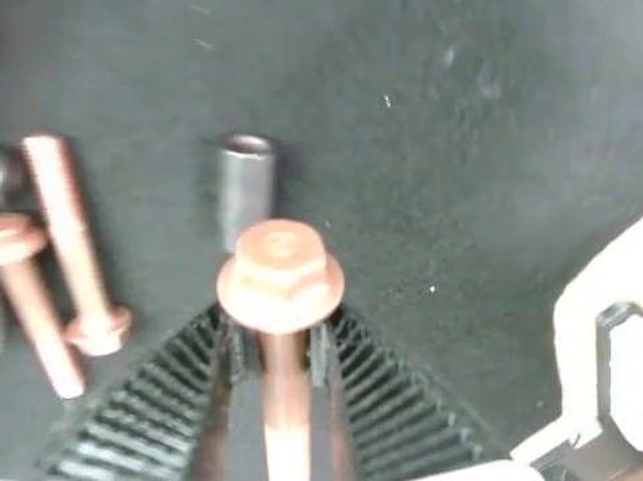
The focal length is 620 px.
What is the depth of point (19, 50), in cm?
17.4
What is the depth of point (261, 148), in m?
0.189
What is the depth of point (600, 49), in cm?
17.8
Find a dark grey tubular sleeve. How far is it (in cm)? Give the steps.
Position in the image: (246, 182)
Endpoints: (217, 193), (274, 193)
Span in pixels = 274 - 217 = 57 px
True span ≈ 1.8 cm
Depth = focal length * true span / span in pixels = 620 * 1.8 / 57 = 19.6 cm
